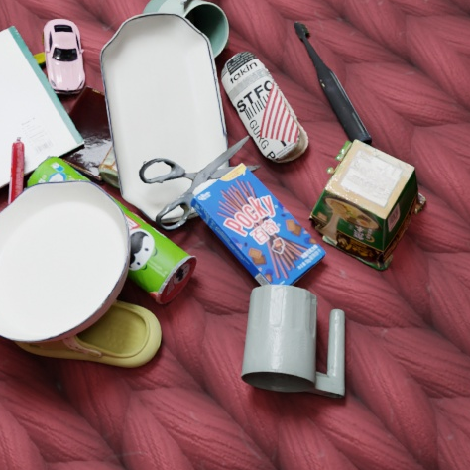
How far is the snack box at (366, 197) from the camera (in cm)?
109.8
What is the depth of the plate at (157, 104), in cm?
116.0
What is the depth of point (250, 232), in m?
1.107
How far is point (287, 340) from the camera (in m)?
1.006
